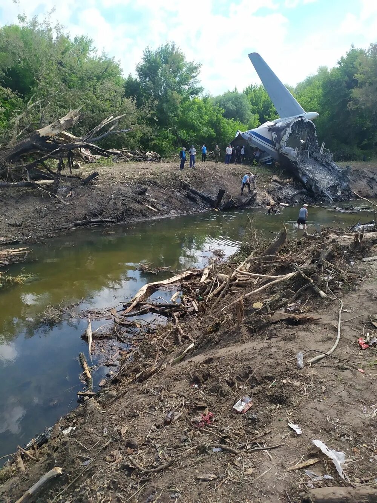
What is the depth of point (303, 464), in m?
2.78
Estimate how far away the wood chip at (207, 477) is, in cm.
285.7
